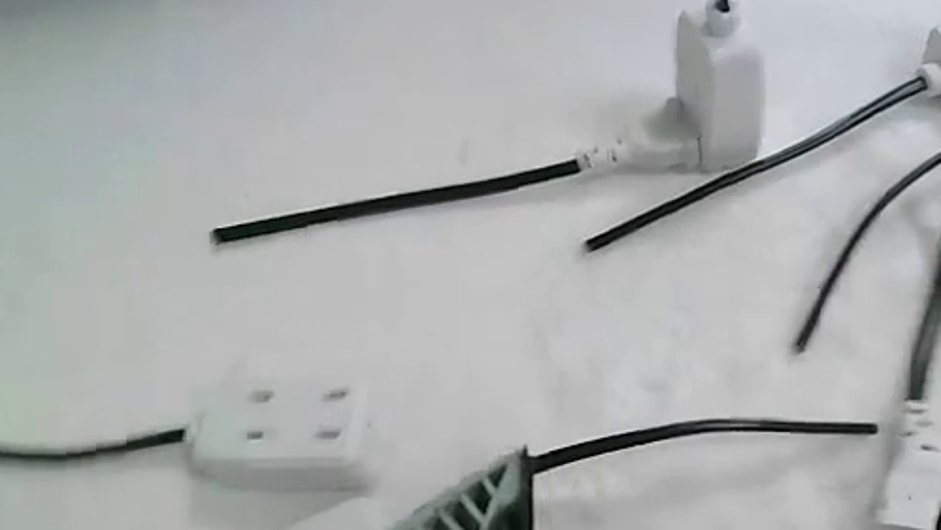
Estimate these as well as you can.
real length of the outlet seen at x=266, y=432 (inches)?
1.9

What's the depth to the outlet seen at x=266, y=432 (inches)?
9.2

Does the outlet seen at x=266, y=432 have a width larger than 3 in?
no

